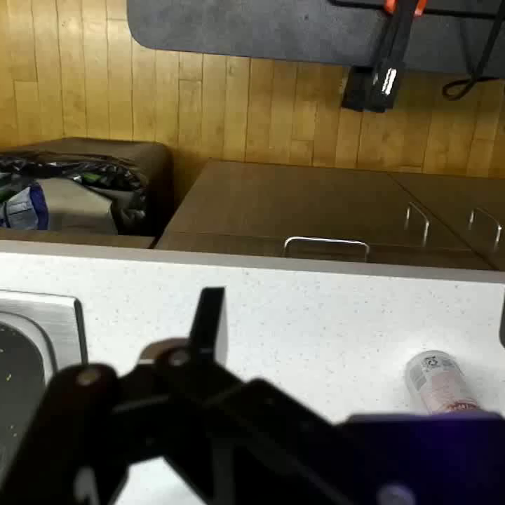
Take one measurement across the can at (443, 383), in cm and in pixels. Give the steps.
Physical size ≈ 4.9 cm
Opposite edges: (419, 397), (462, 374)
Apparent size = √((462 - 419)² + (397 - 374)²) = 49 px
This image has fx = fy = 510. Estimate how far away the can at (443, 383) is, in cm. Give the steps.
Depth = focal length · physical size / apparent size = 510 · 4.9 / 49 = 51.0 cm
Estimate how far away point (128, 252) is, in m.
0.527
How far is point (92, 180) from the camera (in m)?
0.914
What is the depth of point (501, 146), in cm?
136.0
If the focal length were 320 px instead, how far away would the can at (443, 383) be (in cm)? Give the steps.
Depth = focal length · physical size / apparent size = 320 · 4.9 / 49 = 32.0 cm
